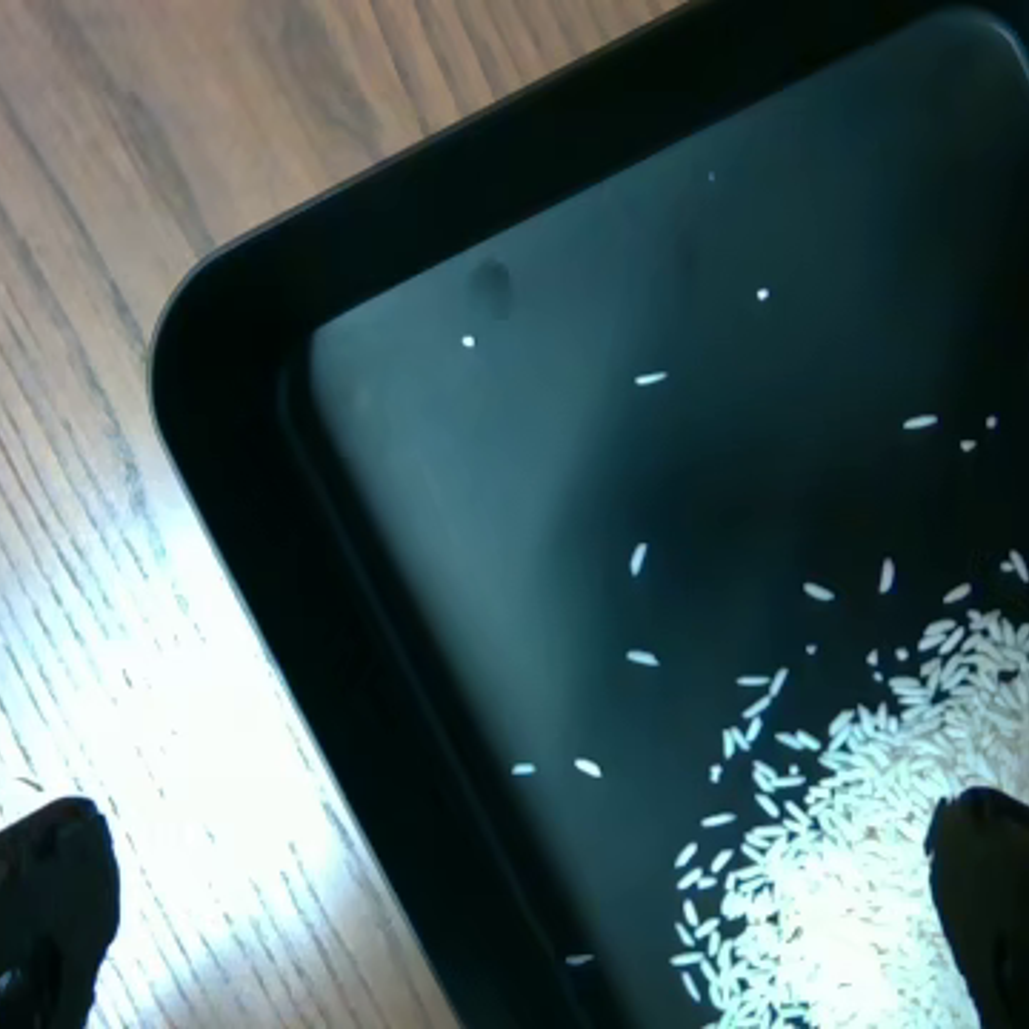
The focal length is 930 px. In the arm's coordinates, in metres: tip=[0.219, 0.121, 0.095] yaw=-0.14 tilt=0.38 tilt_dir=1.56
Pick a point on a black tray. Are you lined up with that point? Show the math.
Black tray: at (1001, 175)
Going straight down, the gripper lands at: (535, 639)
Offset right in the picture ≈ 0.091 m
Offset up in the picture ≈ 0.095 m
Picture right, in the arm's axes = (cos(yaw), sin(yaw)) = (cos(-0.14), sin(-0.14)) = (0.990, -0.140)
Picture up, in the arm's axes = (-sin(yaw), cos(yaw)) = (0.140, 0.990)
Move = offset right × picture right + offset up × picture up = 0.091 × (0.990, -0.140) + 0.095 × (0.140, 0.990) = (0.103, 0.081) m
New position = tip + move = (0.219, 0.121) + (0.103, 0.081) = (0.322, 0.202) m
Length of the move = √(0.103² + 0.081²) = 0.131 m
Lined up (within 0.02 m)? 0.131 ≥ 0.02, so no
